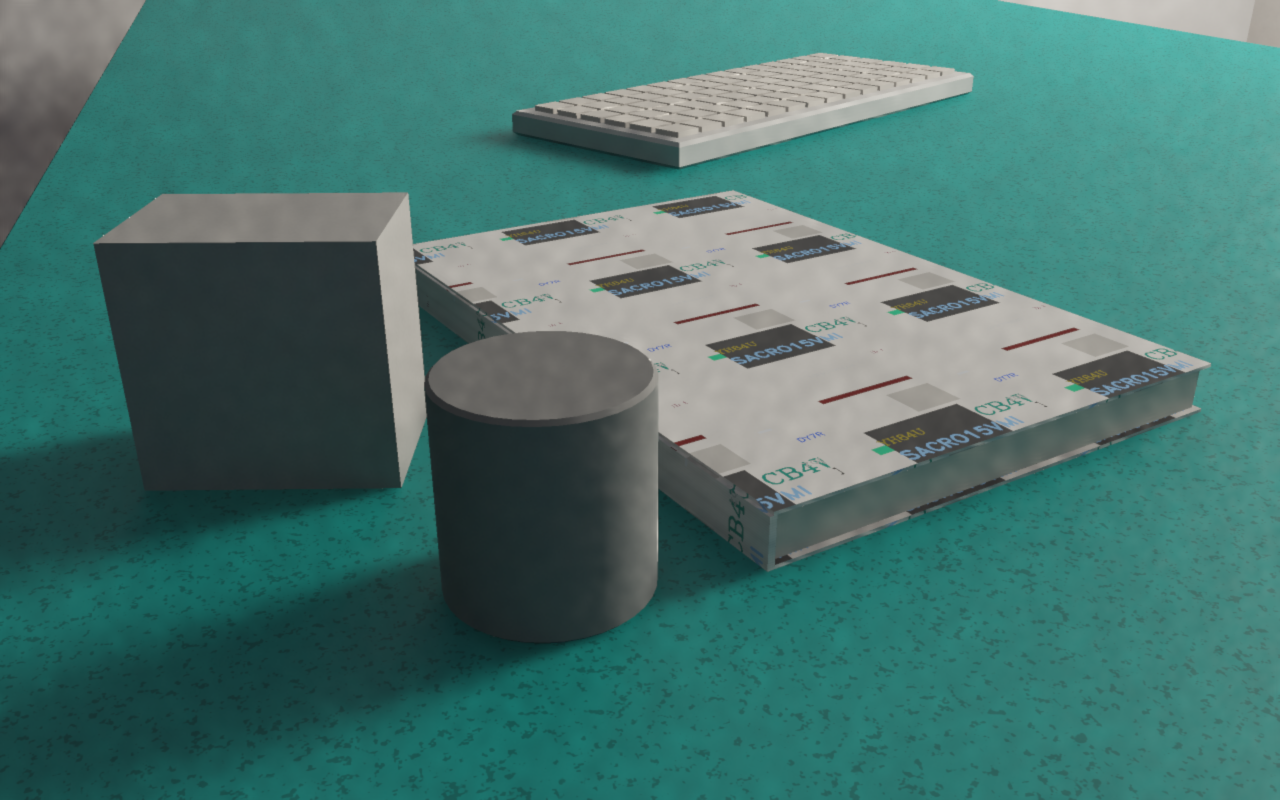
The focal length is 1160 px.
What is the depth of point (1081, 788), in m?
0.195
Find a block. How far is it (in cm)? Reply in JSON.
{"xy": [268, 339], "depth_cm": 27.3}
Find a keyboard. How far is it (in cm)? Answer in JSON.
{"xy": [738, 108], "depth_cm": 65.9}
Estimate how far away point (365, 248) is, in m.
0.264
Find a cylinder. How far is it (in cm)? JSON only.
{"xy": [545, 483], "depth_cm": 21.6}
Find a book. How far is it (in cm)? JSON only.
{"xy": [812, 362], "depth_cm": 32.5}
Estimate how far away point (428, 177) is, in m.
0.583
